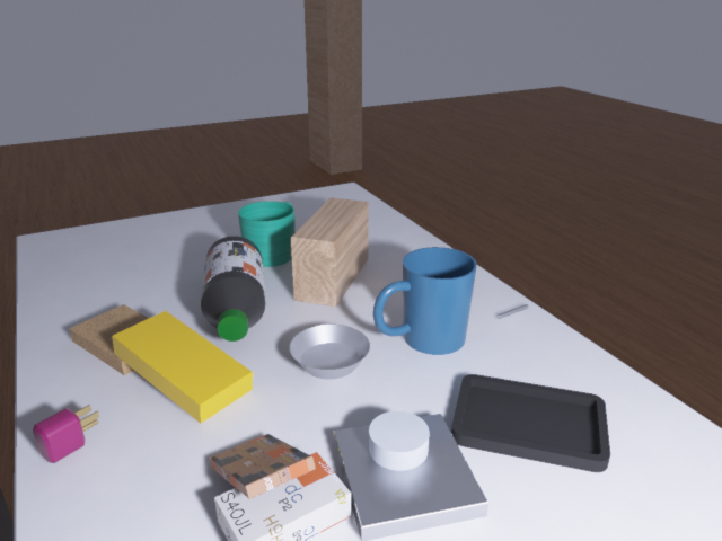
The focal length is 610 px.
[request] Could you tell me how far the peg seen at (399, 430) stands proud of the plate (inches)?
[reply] 0.7
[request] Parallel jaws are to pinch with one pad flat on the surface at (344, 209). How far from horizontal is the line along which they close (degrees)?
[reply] 90
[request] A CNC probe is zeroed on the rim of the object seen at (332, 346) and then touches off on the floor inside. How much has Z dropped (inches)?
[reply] 0.6
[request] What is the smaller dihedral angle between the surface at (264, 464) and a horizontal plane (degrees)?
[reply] 26
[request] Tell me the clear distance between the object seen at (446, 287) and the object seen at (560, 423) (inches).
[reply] 2.0
